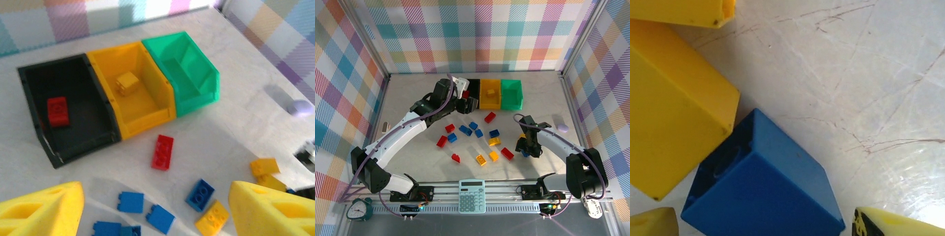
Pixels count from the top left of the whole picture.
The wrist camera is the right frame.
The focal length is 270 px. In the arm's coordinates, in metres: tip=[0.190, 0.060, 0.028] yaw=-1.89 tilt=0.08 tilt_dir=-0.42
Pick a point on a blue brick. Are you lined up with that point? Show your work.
Blue brick: at (764, 218)
Where the gripper would land: (764, 221)
Error right in the picture ≈ -0.001 m
Error up in the picture ≈ 0.011 m
Picture right, in the arm's axes = (cos(yaw), sin(yaw)) = (cos(-1.89), sin(-1.89)) = (-0.314, -0.949)
Picture up, in the arm's axes = (-sin(yaw), cos(yaw)) = (0.949, -0.314)
Move = error right × picture right + error up × picture up = -0.001 × (-0.314, -0.949) + 0.011 × (0.949, -0.314) = (0.011, -0.003) m
Goal = tip + move = (0.190, 0.060) + (0.011, -0.003) = (0.201, 0.057) m
Distance to move = √(0.011² + (-0.003)²) = 0.011 m
Lined up (within 0.02 m)? 0.011 < 0.02, so yes
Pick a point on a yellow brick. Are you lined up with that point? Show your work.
Yellow brick: at (640, 105)
Where the gripper would land: (764, 221)
Error right in the picture ≈ -0.029 m
Error up in the picture ≈ 0.047 m
Picture right, in the arm's axes = (cos(yaw), sin(yaw)) = (cos(-1.89), sin(-1.89)) = (-0.314, -0.949)
Picture up, in the arm's axes = (-sin(yaw), cos(yaw)) = (0.949, -0.314)
Move = error right × picture right + error up × picture up = -0.029 × (-0.314, -0.949) + 0.047 × (0.949, -0.314) = (0.054, 0.013) m
Goal = tip + move = (0.190, 0.060) + (0.054, 0.013) = (0.244, 0.073) m
Distance to move = √(0.054² + 0.013²) = 0.056 m
Lined up (within 0.02 m)? 0.056 ≥ 0.02, so no
